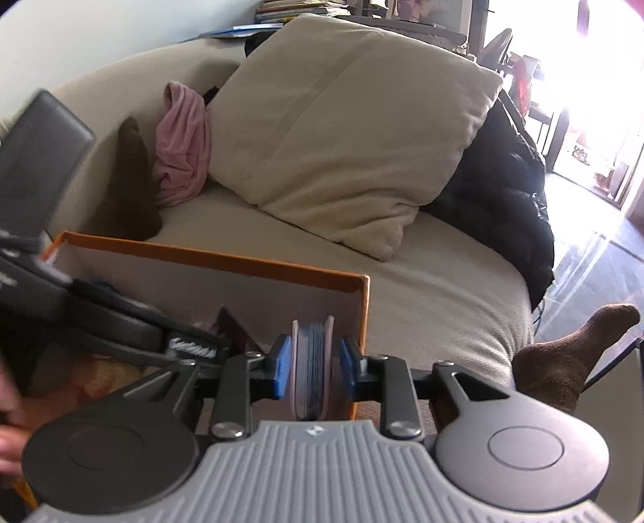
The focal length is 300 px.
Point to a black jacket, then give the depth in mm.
503,193, 396mm
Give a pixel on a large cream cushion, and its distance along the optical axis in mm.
346,133, 361mm
